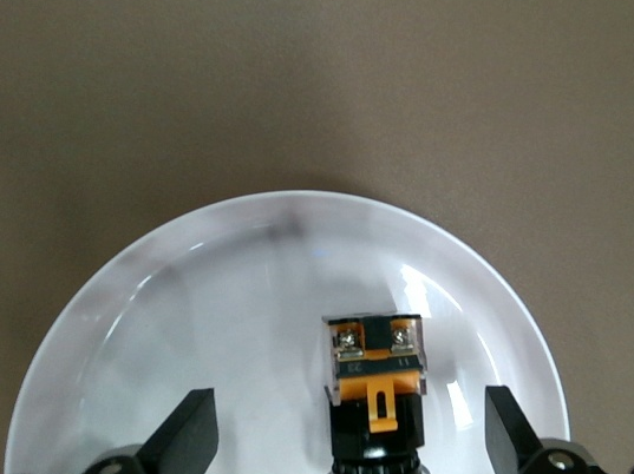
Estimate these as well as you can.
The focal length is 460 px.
(1) How should I move, left or right, to get my gripper in line with the plate @ (178, 323)?
Solution: Left
(2) In camera terms, does the TCP go up or down to point at the switch @ (376, 387)?
Solution: Up
(3) In the gripper's frame of reference, is the plate @ (178, 323) up or down from the jaws' axis, and how much?
Solution: Up by 2.8cm
(4) teleop check: sideways distance from claw to the switch @ (376, 387)?
Solution: Right by 0.9cm
